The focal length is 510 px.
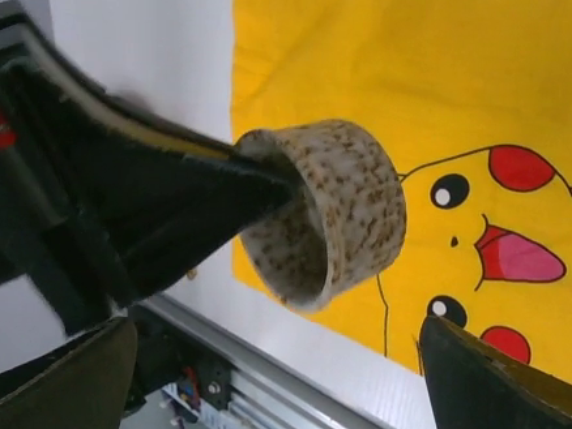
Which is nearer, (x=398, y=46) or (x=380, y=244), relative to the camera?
(x=380, y=244)

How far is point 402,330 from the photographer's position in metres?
0.380

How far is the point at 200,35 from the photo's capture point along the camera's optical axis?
17.98 inches

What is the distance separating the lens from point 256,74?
42.0 centimetres

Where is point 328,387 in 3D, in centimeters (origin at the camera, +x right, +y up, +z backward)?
(3.9, -15.9, -45.6)

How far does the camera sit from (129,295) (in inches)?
7.51

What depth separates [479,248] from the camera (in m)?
0.321

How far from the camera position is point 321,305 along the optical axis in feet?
0.620

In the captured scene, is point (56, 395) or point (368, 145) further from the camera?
point (368, 145)

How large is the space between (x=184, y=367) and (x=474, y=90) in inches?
18.16

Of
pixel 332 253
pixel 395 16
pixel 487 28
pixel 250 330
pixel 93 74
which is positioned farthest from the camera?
pixel 93 74

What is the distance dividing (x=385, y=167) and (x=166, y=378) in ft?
1.626

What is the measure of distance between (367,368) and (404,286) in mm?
90

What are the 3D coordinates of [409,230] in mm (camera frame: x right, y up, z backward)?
(86, -11, -355)

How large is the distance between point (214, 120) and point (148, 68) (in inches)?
4.28

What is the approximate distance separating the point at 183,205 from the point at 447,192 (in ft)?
0.632

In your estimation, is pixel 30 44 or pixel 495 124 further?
pixel 495 124

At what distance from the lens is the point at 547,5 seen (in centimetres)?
26.6

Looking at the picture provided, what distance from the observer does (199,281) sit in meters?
0.556

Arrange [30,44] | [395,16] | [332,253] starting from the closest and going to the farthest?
[30,44]
[332,253]
[395,16]

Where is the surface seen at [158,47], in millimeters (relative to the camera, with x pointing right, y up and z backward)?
(-122, 159, -503)

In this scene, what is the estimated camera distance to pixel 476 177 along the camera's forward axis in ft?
1.028

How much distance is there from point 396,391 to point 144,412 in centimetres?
48.0
